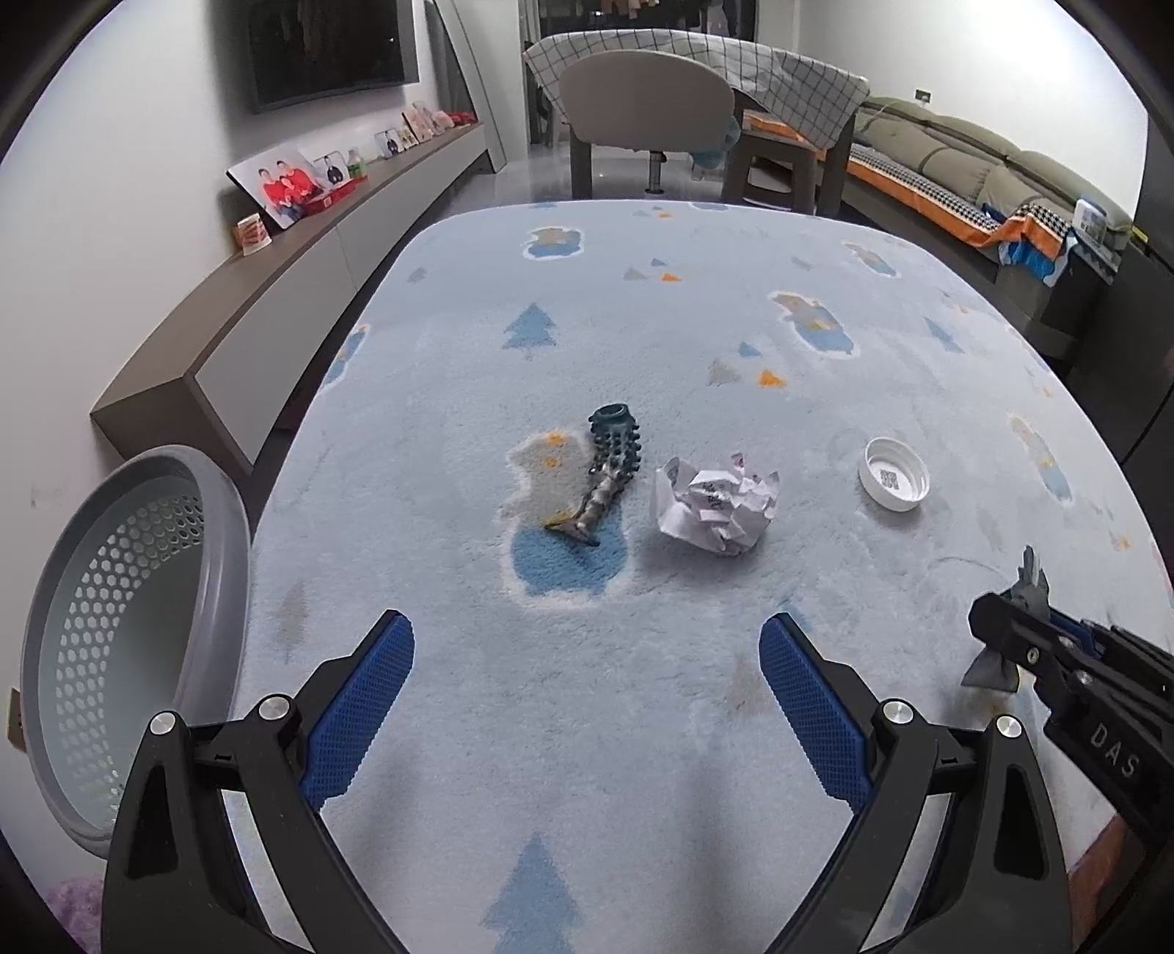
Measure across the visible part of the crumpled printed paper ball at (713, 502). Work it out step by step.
Real size: about 3.1 cm
Edge pixels: (708, 551), (717, 469)
Apparent size = sqrt((717 - 708)^2 + (551 - 469)^2) = 82 px
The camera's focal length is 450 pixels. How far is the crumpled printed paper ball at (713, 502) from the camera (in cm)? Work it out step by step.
Distance from the camera = focal length * real size / apparent size = 450 * 3.1 / 82 = 17.0 cm
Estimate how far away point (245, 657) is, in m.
0.141
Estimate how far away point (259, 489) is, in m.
0.772
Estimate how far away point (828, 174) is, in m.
0.918
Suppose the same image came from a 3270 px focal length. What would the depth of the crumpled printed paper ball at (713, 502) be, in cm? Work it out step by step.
Distance from the camera = focal length * real size / apparent size = 3270 * 3.1 / 82 = 123.6 cm
